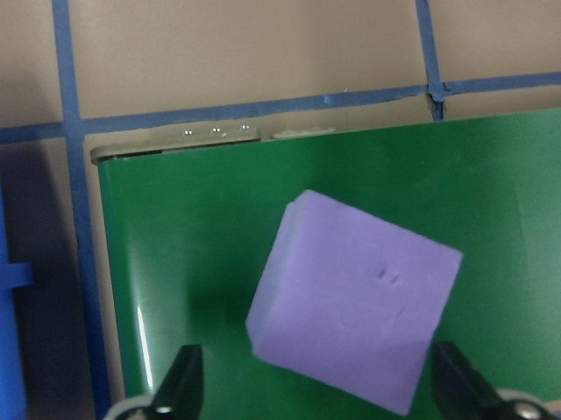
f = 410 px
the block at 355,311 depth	14.2 centimetres
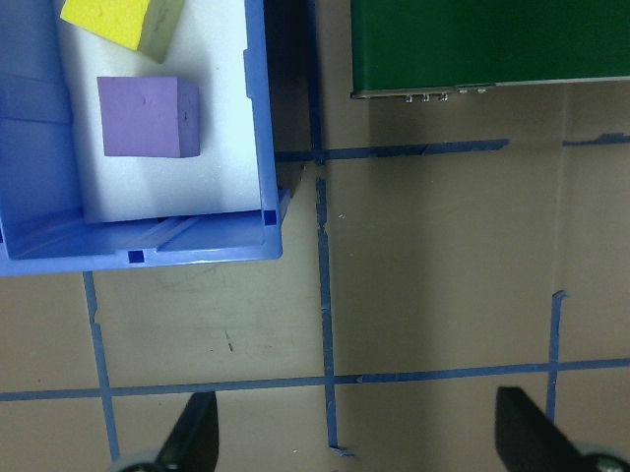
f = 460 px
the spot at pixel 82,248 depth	34.5 centimetres
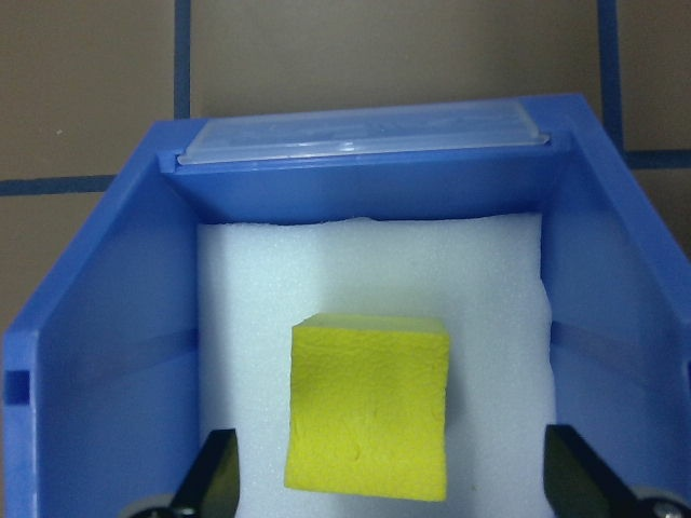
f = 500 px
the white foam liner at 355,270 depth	23.9 centimetres
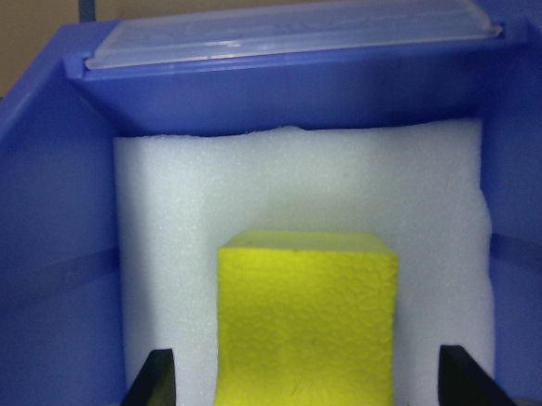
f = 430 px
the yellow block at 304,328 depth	14.6 centimetres
